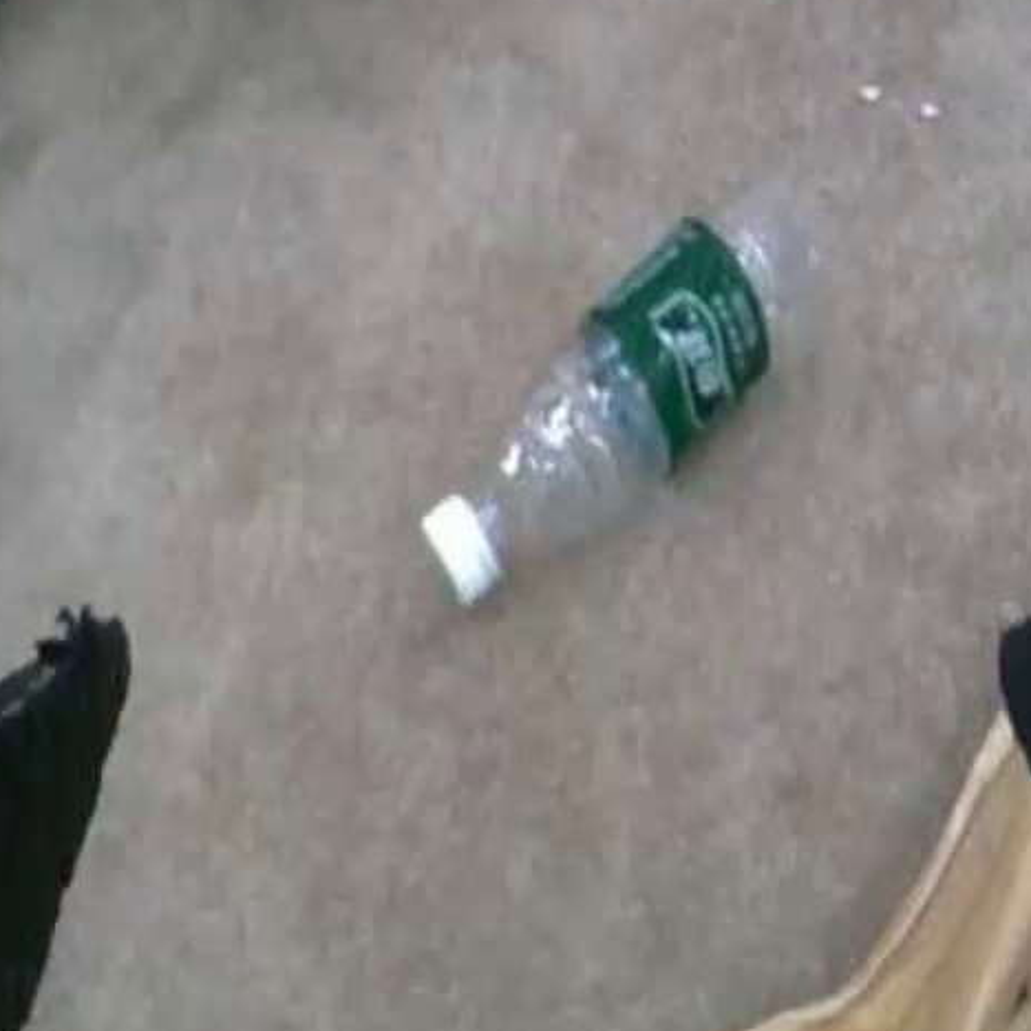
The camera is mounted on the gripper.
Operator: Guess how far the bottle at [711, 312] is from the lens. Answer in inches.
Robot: 16.0 inches
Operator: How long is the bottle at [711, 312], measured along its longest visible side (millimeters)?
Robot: 215 millimeters
